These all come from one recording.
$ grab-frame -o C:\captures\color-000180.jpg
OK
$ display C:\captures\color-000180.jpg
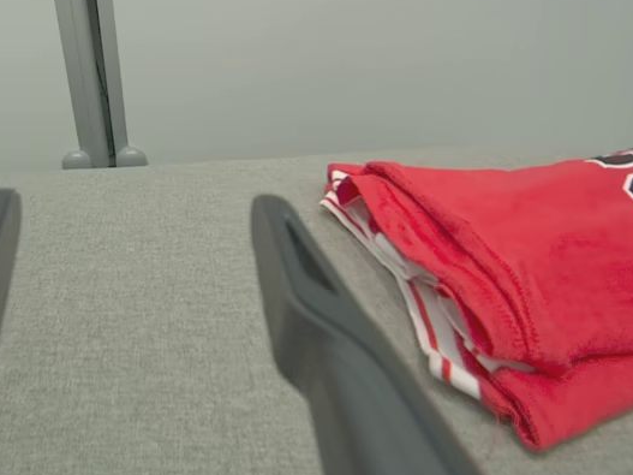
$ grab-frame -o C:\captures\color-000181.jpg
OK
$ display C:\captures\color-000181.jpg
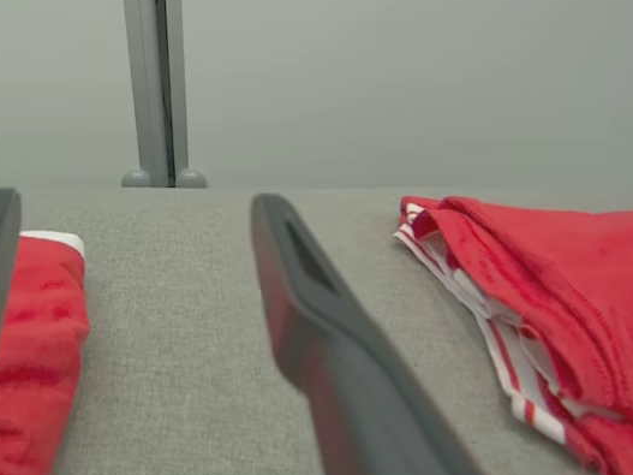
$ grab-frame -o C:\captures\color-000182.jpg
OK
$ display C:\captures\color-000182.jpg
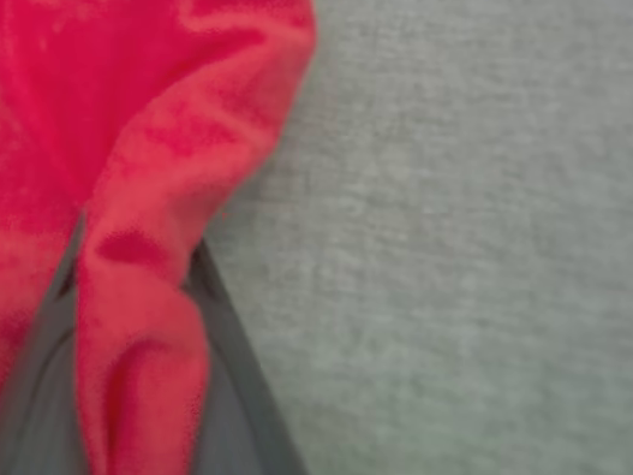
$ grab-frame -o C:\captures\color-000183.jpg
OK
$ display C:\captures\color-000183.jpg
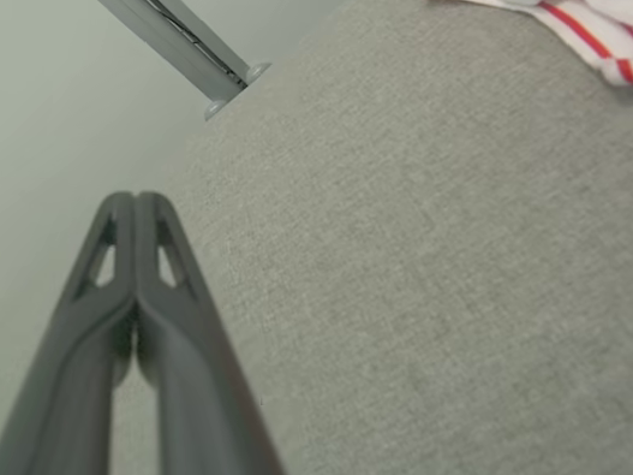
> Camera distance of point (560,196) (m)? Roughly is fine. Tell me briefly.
Approximately 0.22 meters.
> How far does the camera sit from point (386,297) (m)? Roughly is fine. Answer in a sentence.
It's 0.23 meters away.
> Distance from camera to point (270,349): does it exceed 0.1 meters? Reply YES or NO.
YES
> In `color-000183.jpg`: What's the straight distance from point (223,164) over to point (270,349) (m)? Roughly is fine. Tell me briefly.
approx 0.15 meters
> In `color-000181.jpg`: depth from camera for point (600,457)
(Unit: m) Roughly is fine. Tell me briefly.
Depth: 0.25 meters.
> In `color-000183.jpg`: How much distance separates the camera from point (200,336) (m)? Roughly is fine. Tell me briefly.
0.07 meters or so.
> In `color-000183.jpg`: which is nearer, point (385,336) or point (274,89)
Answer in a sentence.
Point (385,336) is nearer the lens.
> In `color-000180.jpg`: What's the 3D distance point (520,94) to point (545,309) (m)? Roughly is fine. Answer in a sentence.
They're about 0.55 meters apart.
